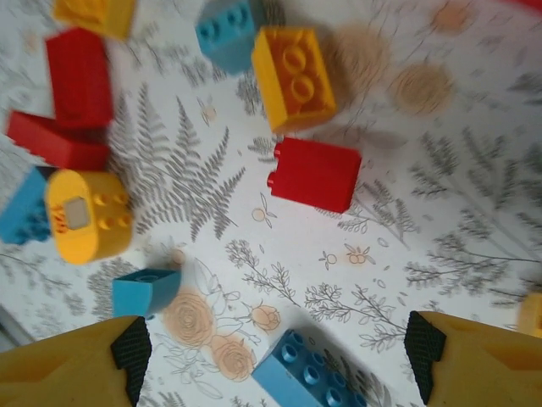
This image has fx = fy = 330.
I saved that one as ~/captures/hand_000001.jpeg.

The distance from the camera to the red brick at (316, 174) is 16.4 cm.
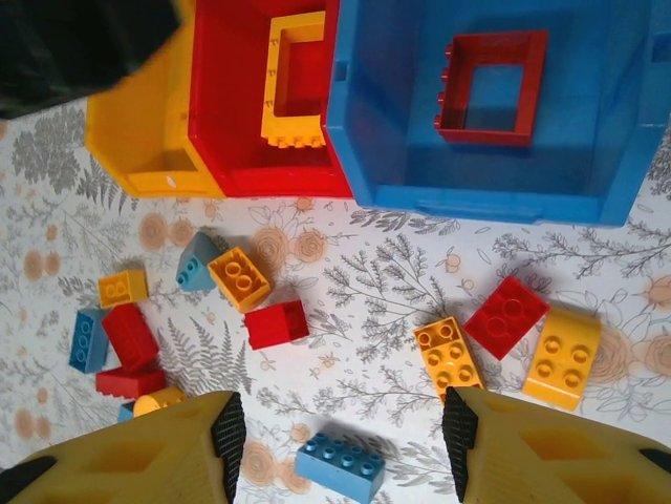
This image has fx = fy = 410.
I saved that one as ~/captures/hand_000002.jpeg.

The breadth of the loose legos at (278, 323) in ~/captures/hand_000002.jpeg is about 3.2 cm.
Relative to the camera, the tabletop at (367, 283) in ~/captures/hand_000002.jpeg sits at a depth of 32.9 cm.
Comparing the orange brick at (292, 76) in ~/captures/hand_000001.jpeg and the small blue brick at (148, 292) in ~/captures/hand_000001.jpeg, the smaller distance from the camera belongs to the orange brick.
